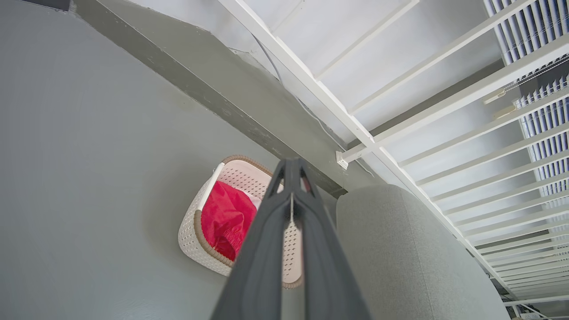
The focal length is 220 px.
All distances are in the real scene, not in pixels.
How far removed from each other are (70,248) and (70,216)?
0.053 meters

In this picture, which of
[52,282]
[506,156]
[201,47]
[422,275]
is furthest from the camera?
[506,156]

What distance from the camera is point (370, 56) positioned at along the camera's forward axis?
35.15 inches

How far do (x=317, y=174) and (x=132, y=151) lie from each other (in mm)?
626

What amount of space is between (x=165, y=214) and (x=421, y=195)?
46.58 inches

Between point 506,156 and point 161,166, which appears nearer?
point 161,166

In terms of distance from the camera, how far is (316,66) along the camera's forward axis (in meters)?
0.950

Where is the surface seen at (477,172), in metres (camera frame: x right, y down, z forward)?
(0.996, 0.102, 1.085)

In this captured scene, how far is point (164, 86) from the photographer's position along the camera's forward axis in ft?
2.042

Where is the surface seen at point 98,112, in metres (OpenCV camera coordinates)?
(-0.407, -0.090, 0.466)

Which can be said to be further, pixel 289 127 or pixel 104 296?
pixel 289 127

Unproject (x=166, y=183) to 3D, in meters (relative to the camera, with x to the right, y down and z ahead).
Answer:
(-0.271, 0.070, 0.500)

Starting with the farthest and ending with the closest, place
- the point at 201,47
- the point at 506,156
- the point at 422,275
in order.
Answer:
the point at 506,156 → the point at 201,47 → the point at 422,275

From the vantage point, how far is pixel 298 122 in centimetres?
92.4

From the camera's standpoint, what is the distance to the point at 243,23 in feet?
2.073

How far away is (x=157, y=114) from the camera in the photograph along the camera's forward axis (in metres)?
0.564

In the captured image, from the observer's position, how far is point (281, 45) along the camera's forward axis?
675 millimetres

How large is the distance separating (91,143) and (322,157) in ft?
2.458

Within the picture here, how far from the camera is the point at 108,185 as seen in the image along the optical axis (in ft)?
1.374

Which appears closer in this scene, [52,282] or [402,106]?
[52,282]

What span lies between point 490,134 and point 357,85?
62.4cm

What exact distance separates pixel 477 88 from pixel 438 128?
367 millimetres

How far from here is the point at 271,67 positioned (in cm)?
94.9
